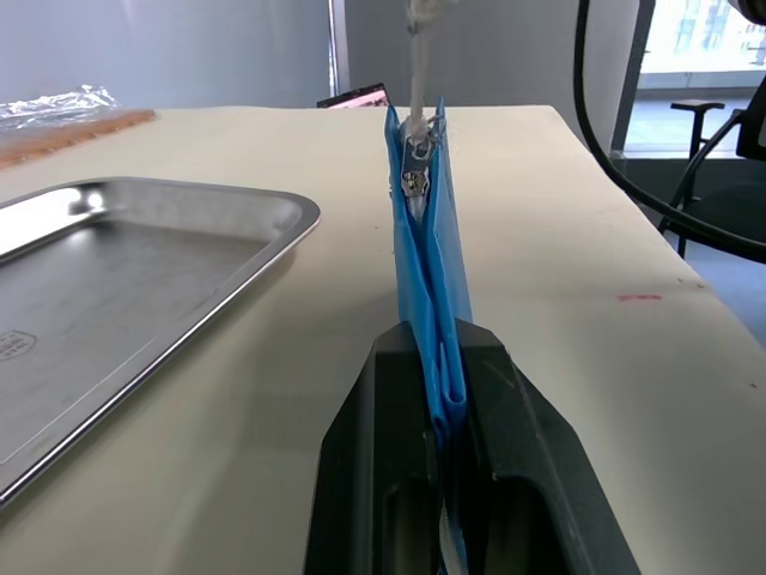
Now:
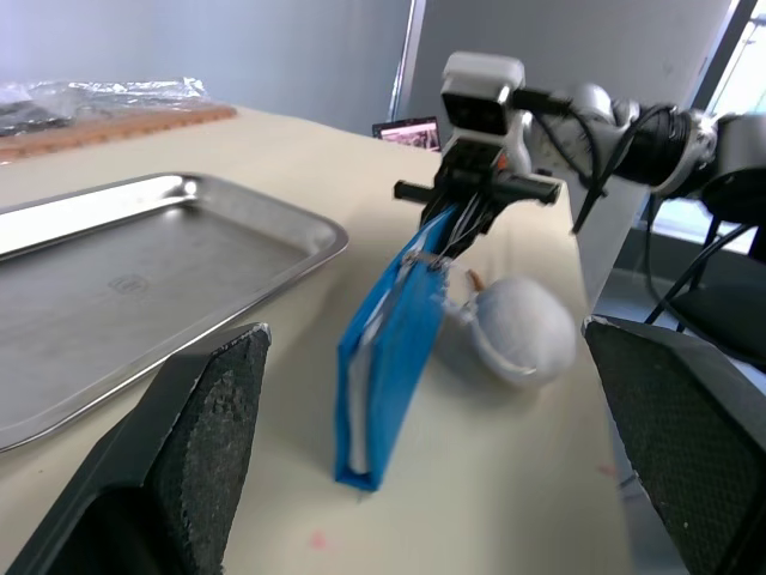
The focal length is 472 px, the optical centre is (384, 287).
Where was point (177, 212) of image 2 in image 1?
[84, 234]
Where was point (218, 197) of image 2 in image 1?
[135, 201]
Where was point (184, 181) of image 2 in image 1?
[85, 193]
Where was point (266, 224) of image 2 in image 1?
[206, 221]
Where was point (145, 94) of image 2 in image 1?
[38, 112]
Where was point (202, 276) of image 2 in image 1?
[123, 307]
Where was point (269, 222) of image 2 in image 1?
[209, 216]
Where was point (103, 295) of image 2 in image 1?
out of view
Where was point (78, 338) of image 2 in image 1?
out of view
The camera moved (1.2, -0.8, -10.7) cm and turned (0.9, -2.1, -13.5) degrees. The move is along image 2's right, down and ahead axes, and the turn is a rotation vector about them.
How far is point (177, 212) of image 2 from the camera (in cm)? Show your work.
In image 1: (84, 234)
Lens distortion: small
Corrected for the turn = (84, 234) rotated by (-0.9, 2.1, 13.5) degrees = (127, 178)
Disparity in x = 127 - 177 = -50 px
Pixels from centre = 127 - 384 = -257 px
Depth = (focal length * move right - pixels from centre * move ahead) / disparity = (472 * 1.2 - (-257) * (-10.7)) / (-50) = (566.4 - 2749.9) / (-50) = -2183.5 / (-50) = 43.7 cm
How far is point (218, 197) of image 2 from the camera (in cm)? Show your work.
In image 1: (135, 201)
Lens distortion: small
Corrected for the turn = (135, 201) rotated by (-0.9, 2.1, 13.5) degrees = (183, 157)
Disparity in y = 157 - 197 = -40 px
Pixels from centre = 157 - 287 = -130 px
Depth = (focal length * move down - pixels from centre * move ahead) / disparity = (472 * (-0.8) - (-130) * (-10.7)) / (-40) = (-377.6 - 1391) / (-40) = -1768.6 / (-40) = 44.2 cm
